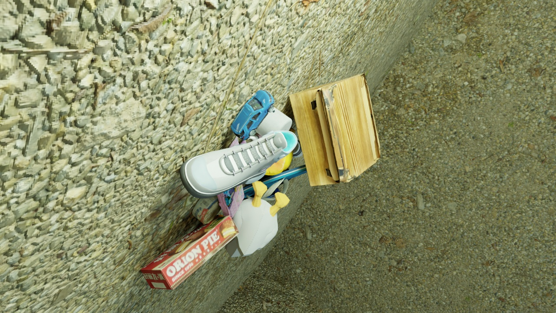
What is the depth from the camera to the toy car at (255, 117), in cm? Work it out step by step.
Opposite edges: (268, 92), (236, 135)
Actual span across the view ≈ 11.7 cm
Apparent span = √((268 - 236)² + (135 - 92)²) = 54 px
Focal length ≈ 400 px
Depth = focal length × actual span / apparent span = 400 × 11.7 / 54 = 86.7 cm
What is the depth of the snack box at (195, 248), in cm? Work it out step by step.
Opposite edges: (149, 285), (232, 220)
Actual span across the view ≈ 27.0 cm
Apparent span = √((232 - 149)² + (285 - 220)²) = 105 px
Depth = focal length × actual span / apparent span = 400 × 27.0 / 105 = 102.9 cm
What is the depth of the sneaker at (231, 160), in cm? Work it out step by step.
Opposite edges: (180, 179), (297, 143)
Actual span across the view ≈ 25.2 cm
Apparent span = √((297 - 180)² + (179 - 143)²) = 122 px
Depth = focal length × actual span / apparent span = 400 × 25.2 / 122 = 82.6 cm
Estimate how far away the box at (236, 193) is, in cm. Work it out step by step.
Opposite edges: (239, 143), (221, 213)
Actual span across the view ≈ 18.5 cm
Apparent span = √((239 - 221)² + (213 - 143)²) = 72 px
Depth = focal length × actual span / apparent span = 400 × 18.5 / 72 = 102.8 cm
